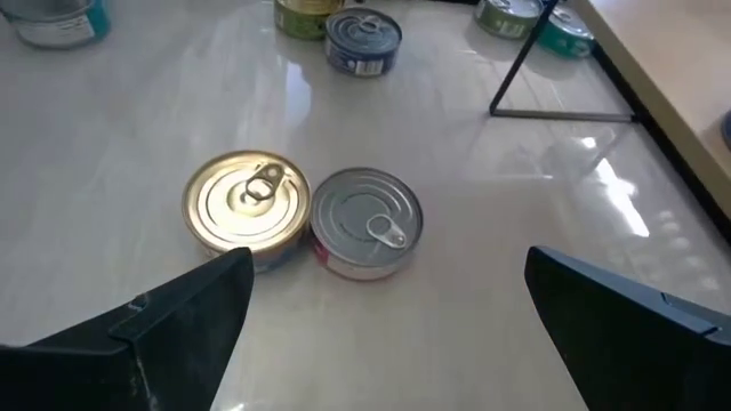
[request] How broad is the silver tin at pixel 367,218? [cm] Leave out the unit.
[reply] 8.2
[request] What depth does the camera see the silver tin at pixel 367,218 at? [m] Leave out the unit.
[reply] 0.273
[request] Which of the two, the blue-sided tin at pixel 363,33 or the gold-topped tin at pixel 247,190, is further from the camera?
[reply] blue-sided tin
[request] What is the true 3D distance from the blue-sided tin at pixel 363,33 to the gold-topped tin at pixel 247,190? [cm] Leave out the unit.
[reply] 24.4
